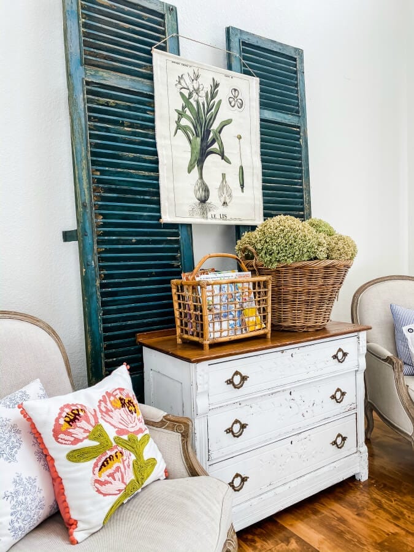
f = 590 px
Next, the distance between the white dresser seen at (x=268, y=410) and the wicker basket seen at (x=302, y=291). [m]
around 0.52 m

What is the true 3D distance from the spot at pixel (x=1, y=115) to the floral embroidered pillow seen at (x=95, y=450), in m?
around 1.36 m

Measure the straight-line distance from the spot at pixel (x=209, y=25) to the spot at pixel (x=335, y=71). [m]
around 0.94 m

